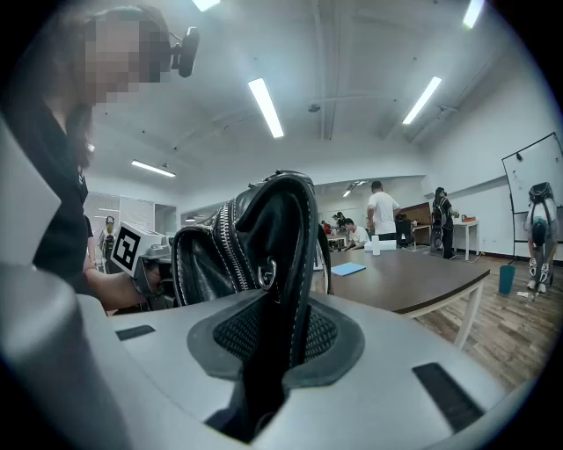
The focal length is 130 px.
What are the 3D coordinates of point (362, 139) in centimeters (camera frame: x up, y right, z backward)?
(231.1, 229.4, -301.0)

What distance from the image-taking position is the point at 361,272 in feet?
2.307

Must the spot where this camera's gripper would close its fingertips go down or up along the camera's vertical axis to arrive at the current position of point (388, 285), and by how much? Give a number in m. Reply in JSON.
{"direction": "down", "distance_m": 0.229}

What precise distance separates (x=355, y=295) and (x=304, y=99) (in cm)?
320.7

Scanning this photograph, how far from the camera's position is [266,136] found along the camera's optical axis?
3240mm

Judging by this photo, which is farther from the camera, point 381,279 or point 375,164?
point 375,164

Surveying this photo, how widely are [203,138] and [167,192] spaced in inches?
94.32

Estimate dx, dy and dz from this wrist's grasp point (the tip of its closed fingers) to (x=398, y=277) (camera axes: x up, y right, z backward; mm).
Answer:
(-222, 589, -398)

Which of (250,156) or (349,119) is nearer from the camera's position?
(349,119)

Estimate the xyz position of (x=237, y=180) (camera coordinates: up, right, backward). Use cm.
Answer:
(124.6, -130.7, -379.5)

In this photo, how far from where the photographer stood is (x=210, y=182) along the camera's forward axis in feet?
13.149

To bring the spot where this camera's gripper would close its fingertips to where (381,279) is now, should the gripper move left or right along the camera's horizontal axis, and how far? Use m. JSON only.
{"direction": "right", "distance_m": 0.506}

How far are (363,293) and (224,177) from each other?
14.292 feet

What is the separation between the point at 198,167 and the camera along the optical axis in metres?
4.056

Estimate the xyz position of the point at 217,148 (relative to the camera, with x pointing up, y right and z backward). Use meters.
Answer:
(2.202, -1.869, -3.446)

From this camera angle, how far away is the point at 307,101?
2.124 metres

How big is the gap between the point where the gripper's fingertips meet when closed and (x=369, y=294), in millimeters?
550

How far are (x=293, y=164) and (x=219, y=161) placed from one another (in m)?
2.439

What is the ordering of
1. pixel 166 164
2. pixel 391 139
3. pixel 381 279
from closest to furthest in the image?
pixel 381 279
pixel 166 164
pixel 391 139

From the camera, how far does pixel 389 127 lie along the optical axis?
2411 millimetres

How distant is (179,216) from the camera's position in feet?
13.936

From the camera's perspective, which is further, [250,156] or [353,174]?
[250,156]

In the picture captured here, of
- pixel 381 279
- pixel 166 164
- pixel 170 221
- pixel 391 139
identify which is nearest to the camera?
pixel 381 279

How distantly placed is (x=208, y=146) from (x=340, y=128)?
3.688 metres

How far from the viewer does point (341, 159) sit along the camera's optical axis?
10.388ft

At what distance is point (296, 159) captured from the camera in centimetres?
341.8

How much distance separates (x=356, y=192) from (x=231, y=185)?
19.377 feet
